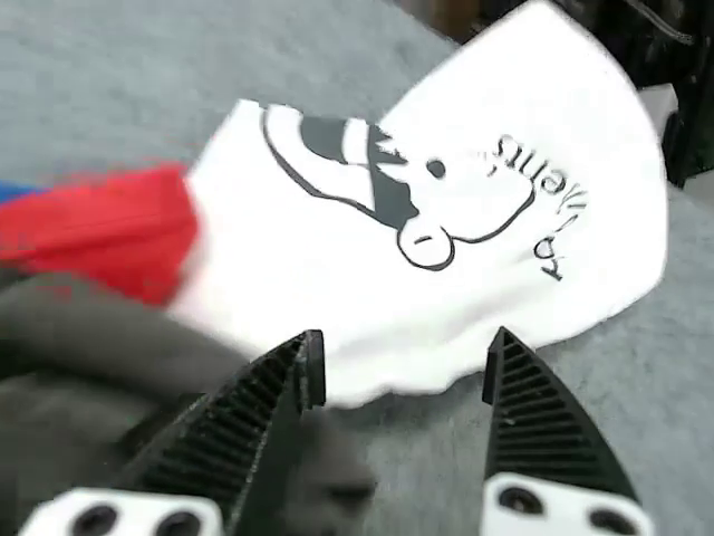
Query: Give me the range from the camera to the point at (x=203, y=176). Give it in cm. A rough figure will do. Return JSON.
Result: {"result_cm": 22}
Query: If I'm looking through this camera, how far away is the point at (x=705, y=317), in cm? A rough figure will do. Return JSON.
Result: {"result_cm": 25}
Query: Measure how far the point at (x=203, y=176) and the point at (x=666, y=402) are from each other. Give it in cm. A rough figure will do. Return JSON.
Result: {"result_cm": 23}
Query: What depth does the camera see the point at (x=608, y=389) at, in cm? A rough figure will do. Return JSON.
Result: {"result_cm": 23}
Query: What is the distance between the point at (x=411, y=351) and the point at (x=608, y=389), measured point to point, in cm? A rough figure will do. Return JSON.
Result: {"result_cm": 9}
